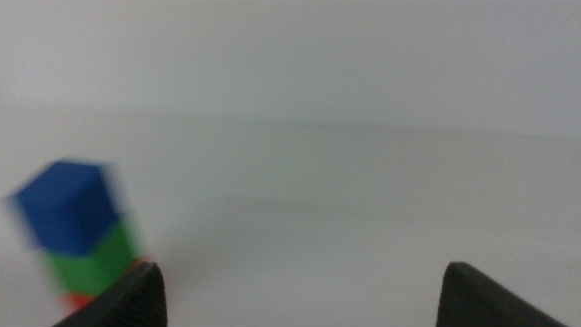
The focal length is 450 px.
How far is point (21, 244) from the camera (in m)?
0.478
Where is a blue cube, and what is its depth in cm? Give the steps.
Location: (63, 200)
Edge pixels: (49, 166), (92, 250)
Apparent size = √((92 − 49)² + (250 − 166)²) = 94 px
True size ≈ 7.2 cm
Depth = focal length × true size ÷ apparent size = 450 × 7.2 ÷ 94 = 34.5 cm
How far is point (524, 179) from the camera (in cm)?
51.5
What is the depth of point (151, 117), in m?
0.667
